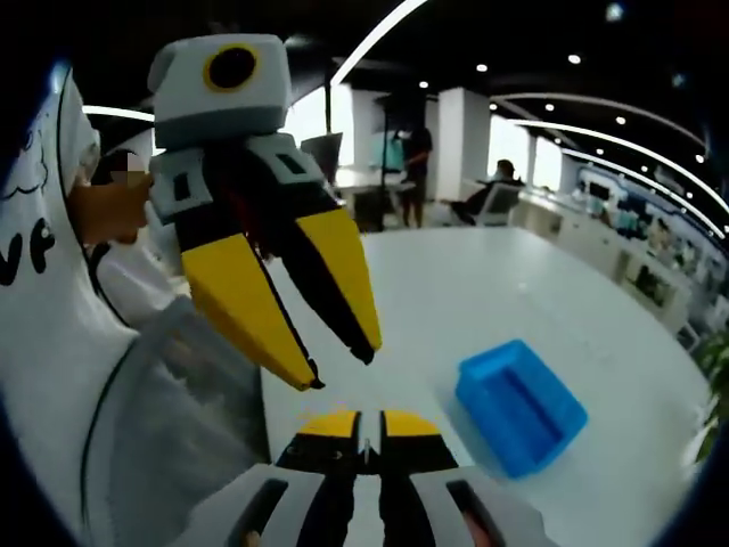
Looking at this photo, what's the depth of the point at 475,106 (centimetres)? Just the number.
263.7
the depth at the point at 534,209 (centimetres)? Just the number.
263.2
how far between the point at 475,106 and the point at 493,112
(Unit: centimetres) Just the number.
126.7
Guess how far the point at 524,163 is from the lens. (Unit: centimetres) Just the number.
404.8
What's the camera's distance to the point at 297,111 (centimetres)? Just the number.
301.2
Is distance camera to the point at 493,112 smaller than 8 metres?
Yes
